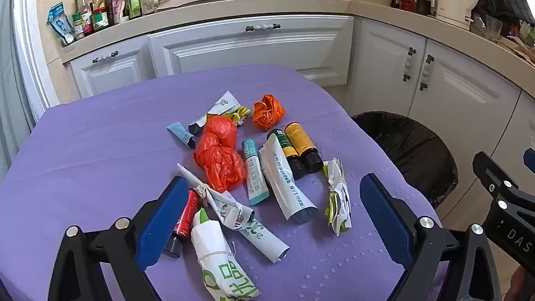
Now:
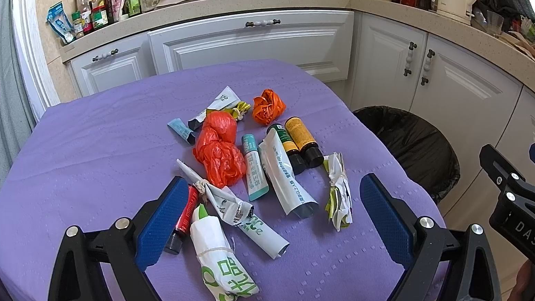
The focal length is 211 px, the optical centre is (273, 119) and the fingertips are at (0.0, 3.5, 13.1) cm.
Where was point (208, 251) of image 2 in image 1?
[209, 255]
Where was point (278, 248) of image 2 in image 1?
[278, 252]
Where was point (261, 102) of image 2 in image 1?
[262, 107]
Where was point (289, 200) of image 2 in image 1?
[289, 205]
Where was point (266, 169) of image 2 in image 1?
[266, 174]
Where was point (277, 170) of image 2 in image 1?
[277, 175]
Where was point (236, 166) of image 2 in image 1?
[237, 171]
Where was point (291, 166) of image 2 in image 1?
[291, 171]
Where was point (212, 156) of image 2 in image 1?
[213, 161]
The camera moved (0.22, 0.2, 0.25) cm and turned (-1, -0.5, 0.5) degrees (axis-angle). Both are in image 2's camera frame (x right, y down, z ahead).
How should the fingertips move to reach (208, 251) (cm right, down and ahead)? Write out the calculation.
In image 1: (209, 255)
Lens distortion: too large to triangulate
Depth by eye ~ 13.0 cm
Right of the camera ~ -4.9 cm
Down from the camera ~ 9.9 cm
Offset = (right, down, depth) - fingertips = (-4.9, 9.9, 13.0) - (0.0, 3.5, 13.1) = (-4.9, 6.4, -0.1) cm
If I closed now, would that point be between the fingertips? no
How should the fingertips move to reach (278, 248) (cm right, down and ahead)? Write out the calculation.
In image 1: (278, 252)
Lens distortion: too large to triangulate
Depth by eye ~ 14.0 cm
Right of the camera ~ 0.4 cm
Down from the camera ~ 9.9 cm
Offset = (right, down, depth) - fingertips = (0.4, 9.9, 14.0) - (0.0, 3.5, 13.1) = (0.4, 6.4, 0.9) cm
If I closed now, would that point be between the fingertips? no
